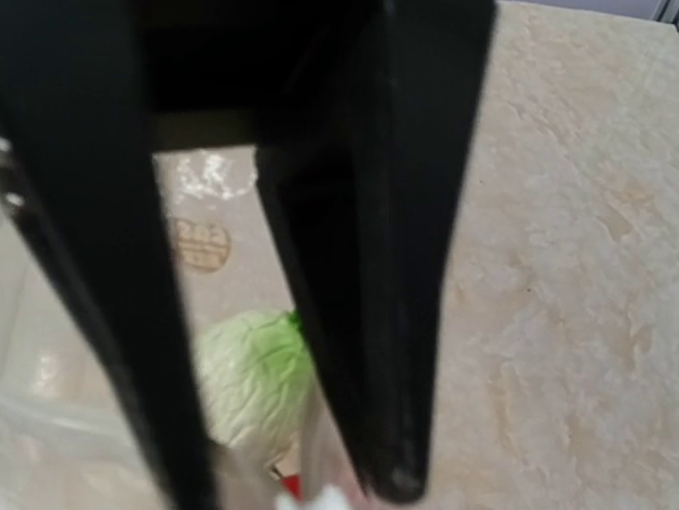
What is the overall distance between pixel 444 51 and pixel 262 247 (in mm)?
414

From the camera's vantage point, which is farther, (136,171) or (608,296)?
(608,296)

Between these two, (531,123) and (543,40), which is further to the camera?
(543,40)

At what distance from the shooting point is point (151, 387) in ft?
0.261

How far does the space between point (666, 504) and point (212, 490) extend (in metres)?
0.422

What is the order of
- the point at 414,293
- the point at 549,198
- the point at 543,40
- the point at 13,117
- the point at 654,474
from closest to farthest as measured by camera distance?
1. the point at 13,117
2. the point at 414,293
3. the point at 654,474
4. the point at 549,198
5. the point at 543,40

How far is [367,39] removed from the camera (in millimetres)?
94

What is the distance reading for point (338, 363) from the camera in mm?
115

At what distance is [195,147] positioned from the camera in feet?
0.439

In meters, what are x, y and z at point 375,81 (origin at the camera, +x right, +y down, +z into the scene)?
(0.005, -0.024, 0.093)

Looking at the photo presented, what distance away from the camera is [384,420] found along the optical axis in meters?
0.098

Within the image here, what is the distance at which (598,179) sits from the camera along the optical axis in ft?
1.917

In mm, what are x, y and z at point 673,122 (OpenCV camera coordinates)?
(345, -138, 651)

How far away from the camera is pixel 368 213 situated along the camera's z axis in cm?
9.7

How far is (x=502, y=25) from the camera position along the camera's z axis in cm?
71.5

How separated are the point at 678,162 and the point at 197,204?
0.452m

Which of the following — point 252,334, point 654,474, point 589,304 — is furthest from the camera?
point 589,304

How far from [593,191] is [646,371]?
6.95 inches

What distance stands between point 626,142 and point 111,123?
631mm

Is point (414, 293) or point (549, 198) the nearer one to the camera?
point (414, 293)

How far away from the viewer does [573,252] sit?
52.9 centimetres

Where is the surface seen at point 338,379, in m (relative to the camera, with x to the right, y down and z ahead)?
(0.000, 0.021, 0.115)

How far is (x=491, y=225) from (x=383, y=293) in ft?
1.501
